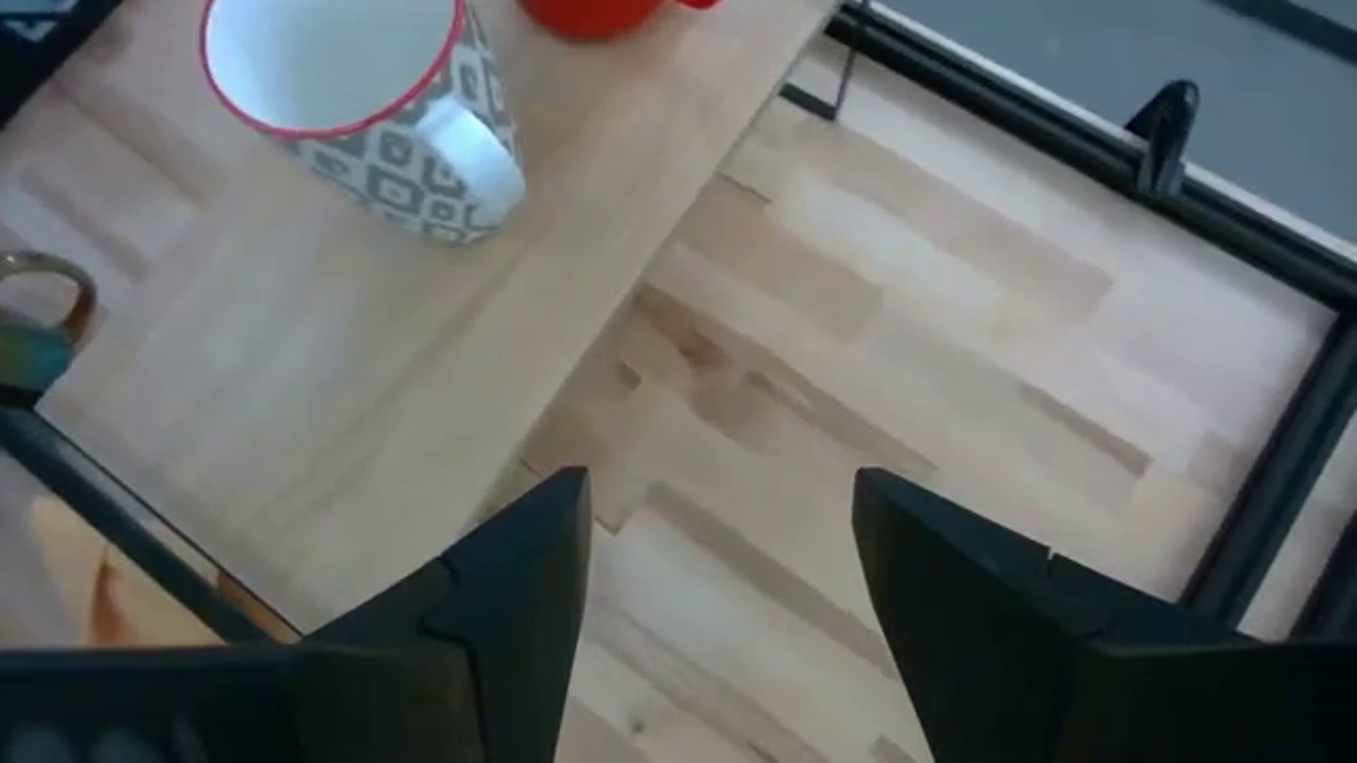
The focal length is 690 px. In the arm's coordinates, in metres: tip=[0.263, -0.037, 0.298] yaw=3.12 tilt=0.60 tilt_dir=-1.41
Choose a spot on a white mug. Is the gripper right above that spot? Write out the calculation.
White mug: at (361, 77)
Where the gripper would land: (758, 533)
Error right in the image ~ -0.114 m
Error up in the image ~ 0.130 m
Image right, in the arm's axes = (cos(yaw), sin(yaw)) = (cos(3.12), sin(3.12)) = (-1.000, 0.022)
Image up, in the arm's axes = (-sin(yaw), cos(yaw)) = (-0.022, -1.000)
Move = error right * image right + error up * image up = -0.114 * (-1.000, 0.022) + 0.130 * (-0.022, -1.000) = (0.111, -0.133) m
New position = tip + move = (0.263, -0.037) + (0.111, -0.133) = (0.374, -0.170) m
Length of the move = sqrt(0.111**2 + (-0.133)**2) = 0.173 m
Lined up (within 0.02 m)? 0.173 >= 0.02, so no
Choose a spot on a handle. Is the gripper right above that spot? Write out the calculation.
Handle: at (463, 140)
Where the gripper would land: (758, 533)
Error right in the image ~ -0.086 m
Error up in the image ~ 0.114 m
Image right, in the arm's axes = (cos(yaw), sin(yaw)) = (cos(3.12), sin(3.12)) = (-1.000, 0.022)
Image up, in the arm's axes = (-sin(yaw), cos(yaw)) = (-0.022, -1.000)
Move = error right * image right + error up * image up = -0.086 * (-1.000, 0.022) + 0.114 * (-0.022, -1.000) = (0.083, -0.116) m
New position = tip + move = (0.263, -0.037) + (0.083, -0.116) = (0.346, -0.153) m
Length of the move = sqrt(0.083**2 + (-0.116)**2) = 0.143 m
Lined up (within 0.02 m)? 0.143 >= 0.02, so no
